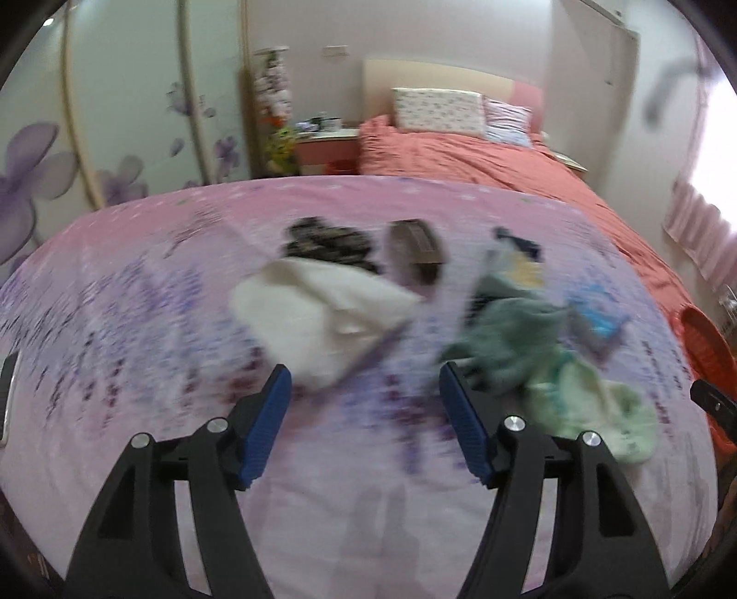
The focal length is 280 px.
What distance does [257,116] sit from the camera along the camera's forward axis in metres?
1.67

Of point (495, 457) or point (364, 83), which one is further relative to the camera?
point (364, 83)

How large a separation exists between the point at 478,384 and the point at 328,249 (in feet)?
0.43

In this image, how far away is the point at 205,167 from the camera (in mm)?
1249

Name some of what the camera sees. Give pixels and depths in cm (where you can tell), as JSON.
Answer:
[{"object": "dark patterned wad", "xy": [330, 244], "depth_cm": 19.6}, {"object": "brown cardboard box", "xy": [417, 251], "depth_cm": 23.1}, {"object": "blue packet", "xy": [599, 309], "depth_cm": 18.5}, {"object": "grey-green crumpled cloth", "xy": [511, 337], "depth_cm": 15.9}, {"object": "pale green wrapper", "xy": [599, 415]}, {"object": "multicoloured wrapper", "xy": [516, 258], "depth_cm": 21.0}]

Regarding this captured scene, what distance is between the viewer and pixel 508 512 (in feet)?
0.14

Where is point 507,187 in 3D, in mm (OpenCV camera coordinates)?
(632, -511, 1090)

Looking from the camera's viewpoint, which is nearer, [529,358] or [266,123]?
[529,358]

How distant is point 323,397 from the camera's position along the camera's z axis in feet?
0.54

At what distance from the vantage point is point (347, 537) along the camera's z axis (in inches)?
4.14

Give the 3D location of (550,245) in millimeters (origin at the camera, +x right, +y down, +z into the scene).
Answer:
(224, -68, 289)

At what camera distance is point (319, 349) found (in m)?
0.14

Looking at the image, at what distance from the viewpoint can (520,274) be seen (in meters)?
0.20

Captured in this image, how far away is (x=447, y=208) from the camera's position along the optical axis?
0.34 metres

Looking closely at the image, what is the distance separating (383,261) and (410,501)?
19.4 cm

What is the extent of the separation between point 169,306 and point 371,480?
218 millimetres

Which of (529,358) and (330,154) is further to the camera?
(330,154)

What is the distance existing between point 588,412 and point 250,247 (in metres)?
0.33
